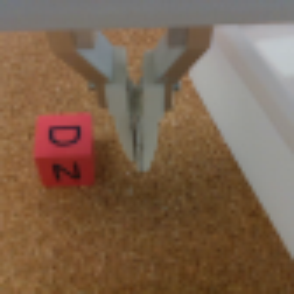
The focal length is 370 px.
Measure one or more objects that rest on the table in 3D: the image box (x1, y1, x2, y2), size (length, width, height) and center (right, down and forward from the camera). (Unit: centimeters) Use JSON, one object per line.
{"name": "red letter cube", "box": [35, 112, 94, 186], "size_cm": [3.5, 3.5, 3.7], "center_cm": [-5.3, 0.3, 24.5]}

